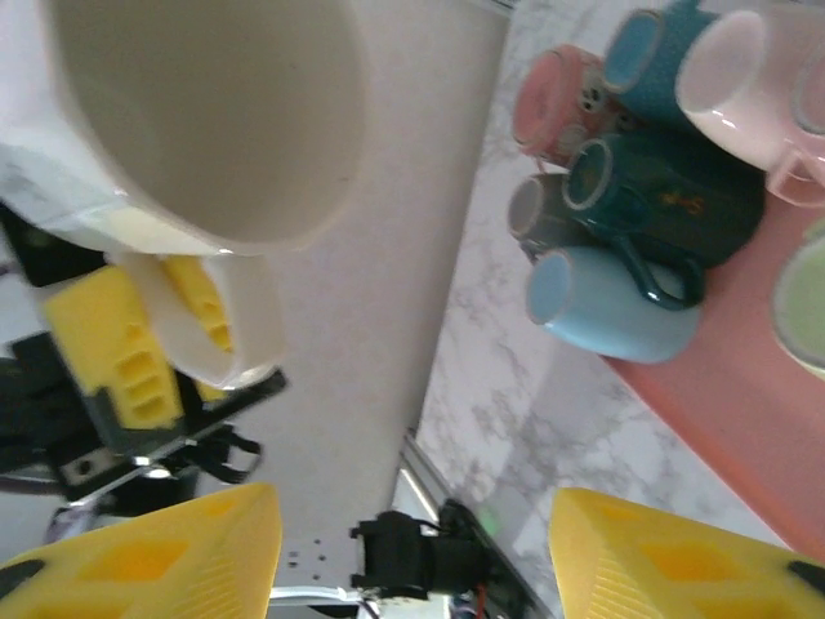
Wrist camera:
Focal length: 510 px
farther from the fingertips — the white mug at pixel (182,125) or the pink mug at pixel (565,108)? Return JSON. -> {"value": "pink mug"}
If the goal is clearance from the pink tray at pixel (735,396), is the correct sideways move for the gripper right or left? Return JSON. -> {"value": "left"}
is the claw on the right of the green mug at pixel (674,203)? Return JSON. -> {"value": false}
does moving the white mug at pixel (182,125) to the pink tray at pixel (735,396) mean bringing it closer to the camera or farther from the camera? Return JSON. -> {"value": "farther"}
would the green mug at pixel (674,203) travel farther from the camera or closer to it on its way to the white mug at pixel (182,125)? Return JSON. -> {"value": "closer"}
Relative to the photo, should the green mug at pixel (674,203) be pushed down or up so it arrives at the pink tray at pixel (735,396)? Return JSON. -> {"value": "down"}
